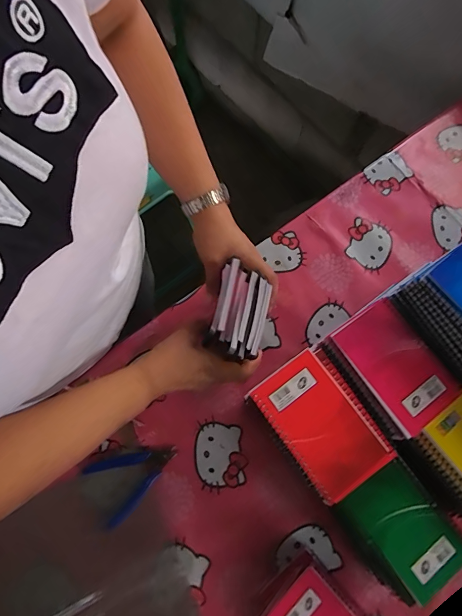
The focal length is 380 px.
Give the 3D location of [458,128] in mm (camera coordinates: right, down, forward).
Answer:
(407, -322, 653)

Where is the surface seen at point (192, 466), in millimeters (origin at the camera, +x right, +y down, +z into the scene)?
(-51, 215, 519)

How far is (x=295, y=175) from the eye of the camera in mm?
1386

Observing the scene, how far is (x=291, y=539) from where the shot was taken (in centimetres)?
50.2

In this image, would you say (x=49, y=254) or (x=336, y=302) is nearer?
(x=49, y=254)

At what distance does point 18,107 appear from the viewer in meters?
0.185

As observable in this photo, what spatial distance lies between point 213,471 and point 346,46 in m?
0.950

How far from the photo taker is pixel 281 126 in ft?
4.072

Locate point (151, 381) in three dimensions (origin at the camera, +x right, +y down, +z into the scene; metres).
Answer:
(-0.087, 0.082, 0.422)

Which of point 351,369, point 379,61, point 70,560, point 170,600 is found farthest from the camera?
point 379,61

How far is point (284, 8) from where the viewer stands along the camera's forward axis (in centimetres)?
88.9

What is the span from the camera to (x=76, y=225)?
0.745ft

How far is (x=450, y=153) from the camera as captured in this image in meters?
0.645

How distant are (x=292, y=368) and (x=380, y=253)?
0.300 metres

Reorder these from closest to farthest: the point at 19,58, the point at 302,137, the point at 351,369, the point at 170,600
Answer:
the point at 19,58
the point at 351,369
the point at 170,600
the point at 302,137

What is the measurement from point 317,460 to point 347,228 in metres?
0.378

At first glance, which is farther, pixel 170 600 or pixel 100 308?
pixel 170 600

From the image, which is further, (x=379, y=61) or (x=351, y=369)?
(x=379, y=61)

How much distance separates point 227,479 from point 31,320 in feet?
1.268

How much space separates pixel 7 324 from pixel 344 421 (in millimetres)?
322

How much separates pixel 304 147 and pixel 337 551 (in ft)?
3.650

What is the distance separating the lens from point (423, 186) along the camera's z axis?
2.050 feet

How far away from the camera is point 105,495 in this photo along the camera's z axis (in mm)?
507
